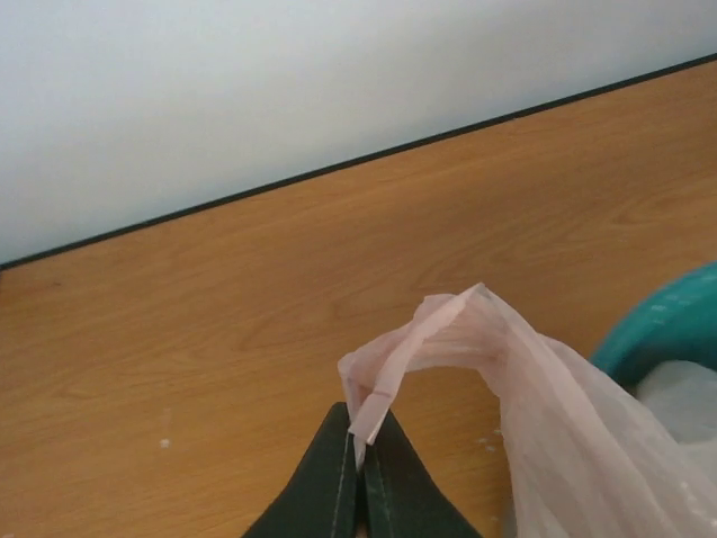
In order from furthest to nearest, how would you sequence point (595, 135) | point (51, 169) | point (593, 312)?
point (595, 135) → point (51, 169) → point (593, 312)

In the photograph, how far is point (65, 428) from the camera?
0.453 m

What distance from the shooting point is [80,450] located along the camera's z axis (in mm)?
439

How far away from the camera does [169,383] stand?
46.3 cm

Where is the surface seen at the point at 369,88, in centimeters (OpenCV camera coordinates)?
(1.3, -21.4, 52.0)

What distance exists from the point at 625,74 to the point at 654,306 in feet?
1.954

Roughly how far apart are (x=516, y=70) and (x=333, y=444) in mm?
598

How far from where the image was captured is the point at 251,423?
430 millimetres

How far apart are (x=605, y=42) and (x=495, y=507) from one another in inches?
22.11

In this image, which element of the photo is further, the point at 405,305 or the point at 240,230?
the point at 240,230

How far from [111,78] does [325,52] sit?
0.710 feet

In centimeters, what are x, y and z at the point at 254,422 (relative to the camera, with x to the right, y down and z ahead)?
(-10.2, 15.1, 43.1)

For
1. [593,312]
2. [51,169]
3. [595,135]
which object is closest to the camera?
[593,312]

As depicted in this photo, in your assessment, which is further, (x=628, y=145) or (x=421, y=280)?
(x=628, y=145)

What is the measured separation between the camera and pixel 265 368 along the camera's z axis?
458mm

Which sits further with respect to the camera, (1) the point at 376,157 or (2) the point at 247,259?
(1) the point at 376,157

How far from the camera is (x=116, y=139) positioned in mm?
486

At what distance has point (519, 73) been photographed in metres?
0.562

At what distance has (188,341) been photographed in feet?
1.593

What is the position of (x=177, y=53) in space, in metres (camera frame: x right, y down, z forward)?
(-0.178, -0.211, 0.427)

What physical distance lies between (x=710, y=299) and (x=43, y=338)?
0.619 m

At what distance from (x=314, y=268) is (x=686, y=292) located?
0.387 metres

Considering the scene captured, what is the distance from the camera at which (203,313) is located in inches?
19.75
